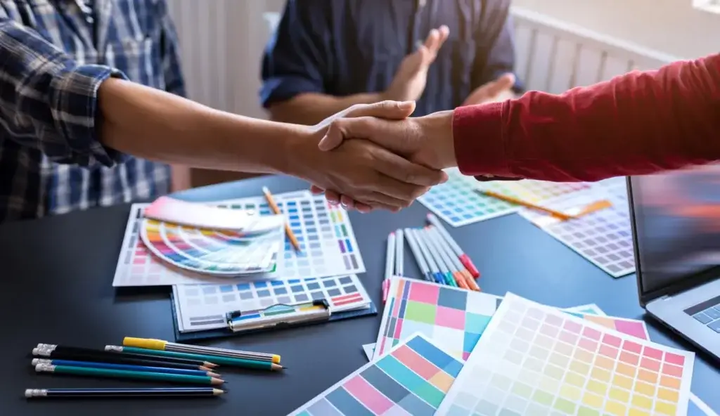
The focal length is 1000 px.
Find the depth of the clipboard clip. [centimeters]
Measured from the camera, the clipboard clip is 108.6 centimetres away.

please estimate depth for the clipboard
[centimeters]
Measured from the camera, the clipboard is 107.5 centimetres away.

What's the range from the camera to the spot at x=329, y=228? [centimeters]
Relative to the camera, the spot at x=329, y=228 sits at a depth of 128.0 centimetres.

For the color swatch card seen at x=302, y=219 and the colored pencil seen at x=123, y=393, whose distance to the camera is larger?
Given the color swatch card seen at x=302, y=219 and the colored pencil seen at x=123, y=393, the farther one from the lens is the color swatch card.

What is the distance between the camera and the spot at x=309, y=330? [centimeters]
Seen from the camera, the spot at x=309, y=330 lies at a depth of 108.9 centimetres.

Work out how far the colored pencil seen at x=123, y=393 is from the clipboard seen at x=247, y=332. [centimeters]
Measured in 3D, the distance from the colored pencil seen at x=123, y=393 to the clipboard seen at x=247, y=332 is 15.4 centimetres.

Could you estimate how far the spot at x=555, y=164 is from the camera? [centimeters]
The camera sees the spot at x=555, y=164 at a depth of 109.3 centimetres.

